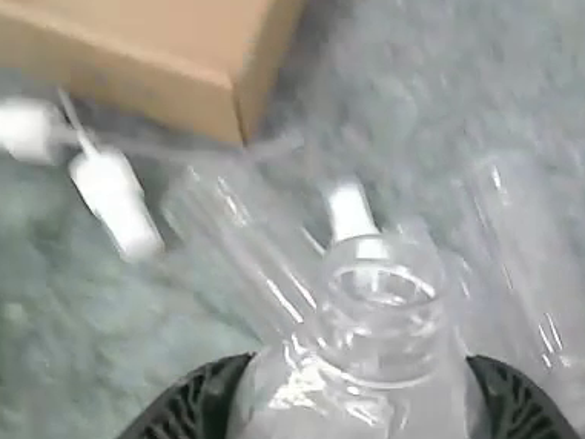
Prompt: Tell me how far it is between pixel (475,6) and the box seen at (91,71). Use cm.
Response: My estimate is 18.5 centimetres.

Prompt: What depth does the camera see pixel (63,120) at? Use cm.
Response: Pixel (63,120) sits about 32.8 centimetres away.

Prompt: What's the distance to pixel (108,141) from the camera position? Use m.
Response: Its depth is about 0.326 metres.

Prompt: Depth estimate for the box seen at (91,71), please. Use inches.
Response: Approximately 12.0 inches.

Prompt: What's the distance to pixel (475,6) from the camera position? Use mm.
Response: Roughly 348 millimetres from the viewpoint.

